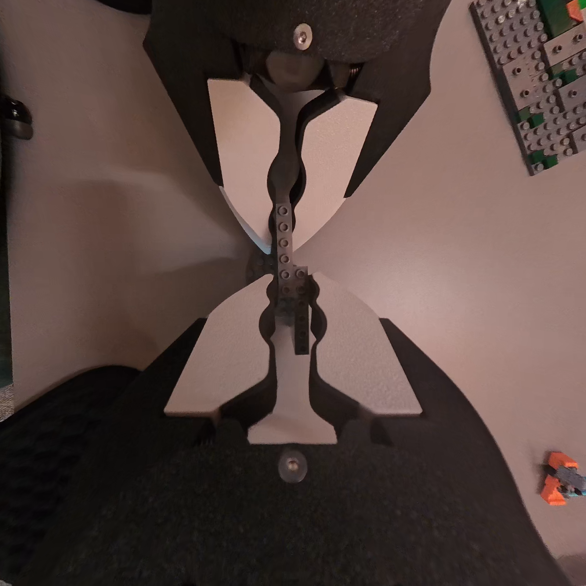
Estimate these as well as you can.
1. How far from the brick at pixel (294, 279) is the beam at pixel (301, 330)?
2.9 centimeters
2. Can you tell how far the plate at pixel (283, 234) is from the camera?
13.1 centimeters
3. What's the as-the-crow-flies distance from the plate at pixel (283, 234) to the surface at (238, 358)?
7.5 centimeters
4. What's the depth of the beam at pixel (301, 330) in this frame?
13.9 centimeters
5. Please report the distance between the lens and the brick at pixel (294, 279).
13.4 centimeters
